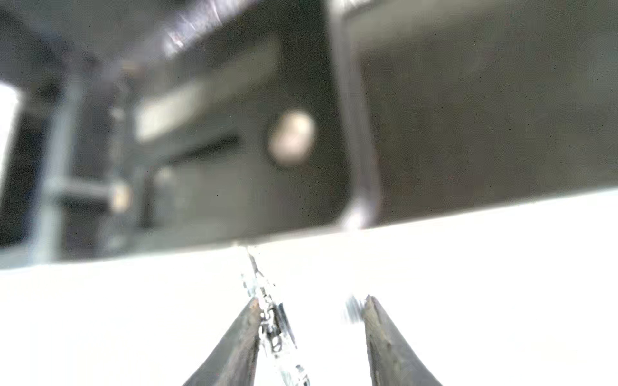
What's the additional depth of the spot at pixel (260,329) compared with the spot at pixel (376,340)? No need to be exact. Tell me briefly. About 20 millimetres further away.
What's the additional depth of the spot at pixel (359,306) compared with the spot at pixel (411,358)? No need to be exact. Tell me briefly. About 36 millimetres further away.
What's the additional depth of the spot at pixel (387,308) compared with the small bright metal fitting at (267,321)? No need to be exact. Tell me briefly. About 46 millimetres further away.
